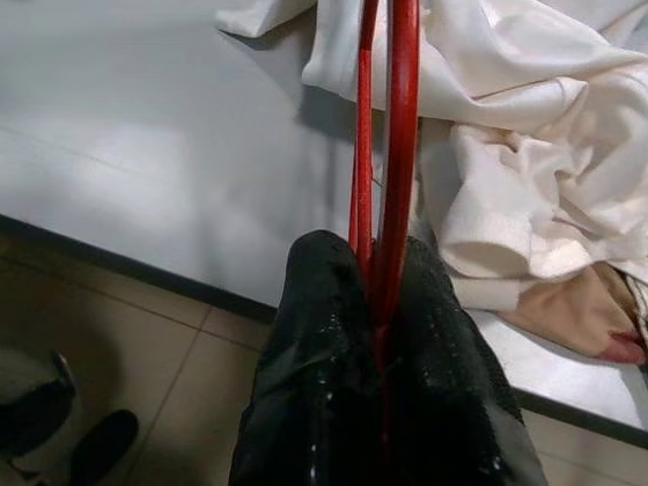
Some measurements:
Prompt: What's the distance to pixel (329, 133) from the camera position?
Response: 228 millimeters from the camera.

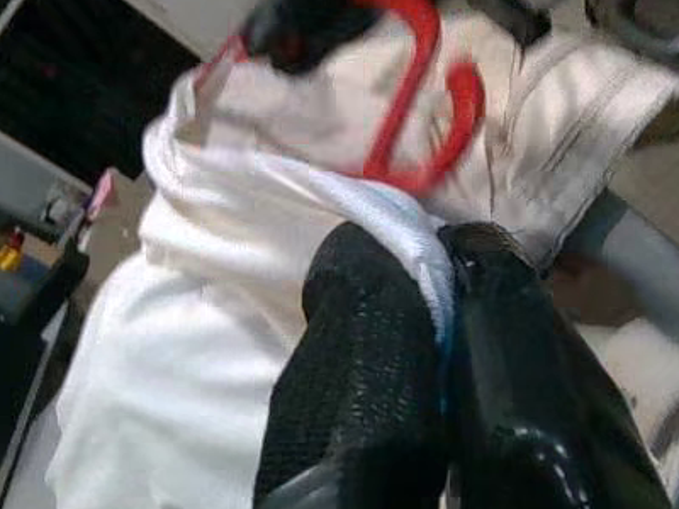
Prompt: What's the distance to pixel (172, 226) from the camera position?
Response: 264 millimeters from the camera.

